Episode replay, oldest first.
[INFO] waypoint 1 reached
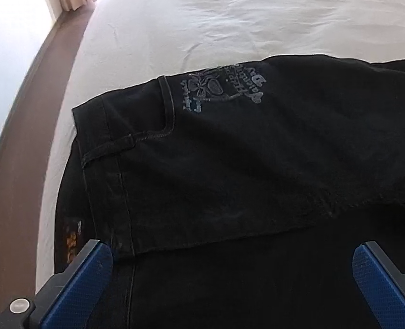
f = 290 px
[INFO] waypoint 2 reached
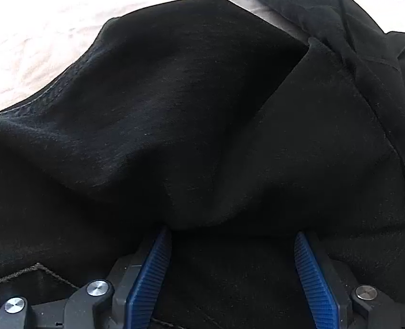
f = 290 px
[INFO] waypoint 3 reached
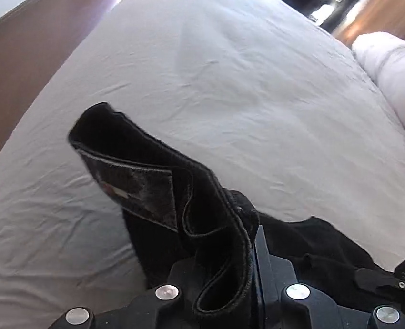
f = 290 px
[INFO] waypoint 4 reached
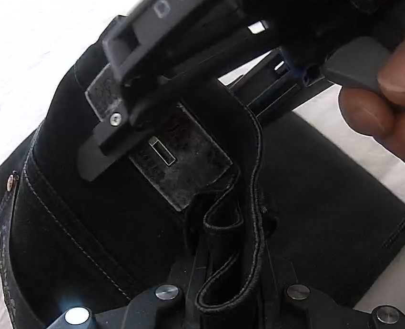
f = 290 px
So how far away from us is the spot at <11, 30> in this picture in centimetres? 92.3 centimeters
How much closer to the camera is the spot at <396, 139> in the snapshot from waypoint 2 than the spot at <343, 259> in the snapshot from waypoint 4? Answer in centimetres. 8.1 centimeters
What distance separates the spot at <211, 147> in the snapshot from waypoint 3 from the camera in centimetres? 42.6 centimeters
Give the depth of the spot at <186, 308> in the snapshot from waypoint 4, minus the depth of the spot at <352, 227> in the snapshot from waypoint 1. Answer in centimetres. -16.6 centimeters
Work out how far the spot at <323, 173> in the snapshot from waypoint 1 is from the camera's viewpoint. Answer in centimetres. 27.4 centimeters
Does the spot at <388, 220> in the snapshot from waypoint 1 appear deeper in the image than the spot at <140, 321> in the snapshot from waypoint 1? yes
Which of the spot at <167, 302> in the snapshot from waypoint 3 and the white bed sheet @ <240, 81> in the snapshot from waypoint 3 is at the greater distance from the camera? the white bed sheet @ <240, 81> in the snapshot from waypoint 3
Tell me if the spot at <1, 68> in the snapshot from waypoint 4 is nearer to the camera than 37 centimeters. no
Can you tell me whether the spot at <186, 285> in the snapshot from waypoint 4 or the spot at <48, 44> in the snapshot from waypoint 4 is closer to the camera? the spot at <186, 285> in the snapshot from waypoint 4
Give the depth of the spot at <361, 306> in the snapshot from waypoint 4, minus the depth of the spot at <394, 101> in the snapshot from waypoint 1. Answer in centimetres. -13.6 centimeters
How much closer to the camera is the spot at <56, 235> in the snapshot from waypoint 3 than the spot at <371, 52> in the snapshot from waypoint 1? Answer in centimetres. 17.9 centimeters
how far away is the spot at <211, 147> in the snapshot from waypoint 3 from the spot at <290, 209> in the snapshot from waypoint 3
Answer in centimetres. 15.0 centimeters
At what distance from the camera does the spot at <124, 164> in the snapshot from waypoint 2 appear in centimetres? 10.7 centimeters
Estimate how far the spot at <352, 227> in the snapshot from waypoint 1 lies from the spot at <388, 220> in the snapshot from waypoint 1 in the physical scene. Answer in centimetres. 4.3 centimeters
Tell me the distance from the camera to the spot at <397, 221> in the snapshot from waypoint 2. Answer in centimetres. 12.3 centimeters
